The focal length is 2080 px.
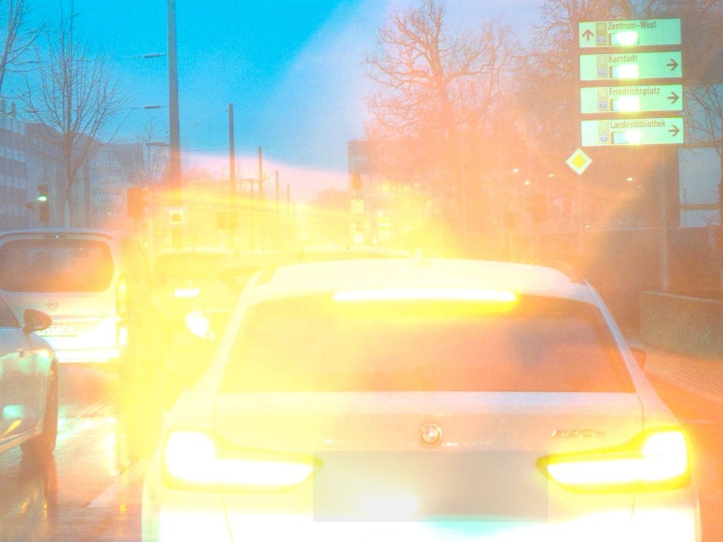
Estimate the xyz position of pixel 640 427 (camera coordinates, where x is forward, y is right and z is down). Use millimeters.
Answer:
(6162, 827, 461)

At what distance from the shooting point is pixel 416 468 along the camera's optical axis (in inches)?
241

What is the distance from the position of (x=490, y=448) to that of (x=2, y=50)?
2930 centimetres

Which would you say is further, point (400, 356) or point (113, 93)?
point (113, 93)

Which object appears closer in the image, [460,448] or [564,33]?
[460,448]

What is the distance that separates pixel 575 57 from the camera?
35.8 meters

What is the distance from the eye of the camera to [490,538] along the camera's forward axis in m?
6.12

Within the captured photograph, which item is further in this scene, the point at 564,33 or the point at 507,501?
the point at 564,33

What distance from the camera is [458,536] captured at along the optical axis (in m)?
6.12

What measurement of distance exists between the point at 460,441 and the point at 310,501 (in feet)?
1.56

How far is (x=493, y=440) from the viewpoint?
20.1 ft

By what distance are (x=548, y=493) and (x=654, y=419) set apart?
391 millimetres

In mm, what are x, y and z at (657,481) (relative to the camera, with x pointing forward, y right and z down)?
(6135, 877, 619)

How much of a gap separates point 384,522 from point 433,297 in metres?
0.70

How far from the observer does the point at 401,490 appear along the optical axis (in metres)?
6.14

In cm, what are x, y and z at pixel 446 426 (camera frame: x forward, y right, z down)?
(611, 25, 45)

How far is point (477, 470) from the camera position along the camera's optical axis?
20.1 ft

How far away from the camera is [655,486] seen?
615 cm

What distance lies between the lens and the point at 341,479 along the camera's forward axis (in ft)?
20.1

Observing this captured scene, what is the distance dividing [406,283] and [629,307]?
26.9 inches

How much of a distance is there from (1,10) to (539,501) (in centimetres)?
2948
